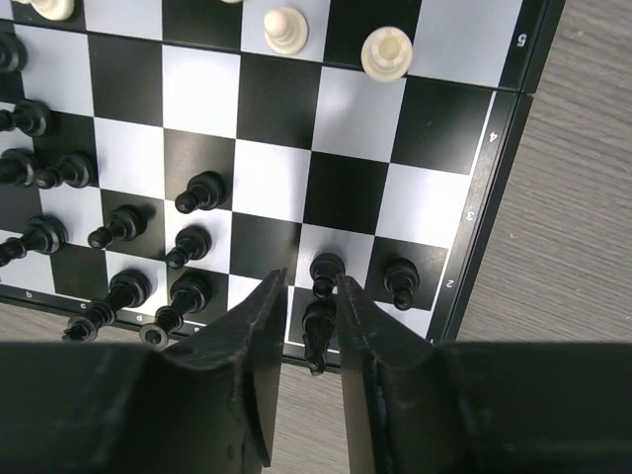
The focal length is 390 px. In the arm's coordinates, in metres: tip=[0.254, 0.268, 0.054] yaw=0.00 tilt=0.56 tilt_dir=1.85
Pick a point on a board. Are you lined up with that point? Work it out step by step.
Board: pixel (354, 167)
Going straight down, the gripper lands at: (318, 263)
Error right in the image ~ 0.014 m
Error up in the image ~ 0.041 m
Image right, in the arm's axes = (cos(yaw), sin(yaw)) = (cos(0.00), sin(0.00)) = (1.000, 0.000)
Image up, in the arm's axes = (-sin(yaw), cos(yaw)) = (0.000, 1.000)
Move = error right * image right + error up * image up = 0.014 * (1.000, 0.000) + 0.041 * (0.000, 1.000) = (0.014, 0.041) m
New position = tip + move = (0.254, 0.268) + (0.014, 0.041) = (0.268, 0.309) m
Distance to move = sqrt(0.014**2 + 0.041**2) = 0.043 m
Lined up (within 0.02 m)? 0.043 >= 0.02, so no
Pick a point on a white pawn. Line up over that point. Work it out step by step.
White pawn: pixel (286, 30)
Going straight down, the gripper lands at: (318, 263)
Error right in the image ~ -0.008 m
Error up in the image ~ 0.088 m
Image right, in the arm's axes = (cos(yaw), sin(yaw)) = (cos(0.00), sin(0.00)) = (1.000, 0.000)
Image up, in the arm's axes = (-sin(yaw), cos(yaw)) = (0.000, 1.000)
Move = error right * image right + error up * image up = -0.008 * (1.000, 0.000) + 0.088 * (0.000, 1.000) = (-0.008, 0.088) m
New position = tip + move = (0.254, 0.268) + (-0.008, 0.088) = (0.246, 0.356) m
Distance to move = sqrt((-0.008)**2 + 0.088**2) = 0.088 m
Lined up before the move (within 0.02 m)? 0.088 >= 0.02, so no
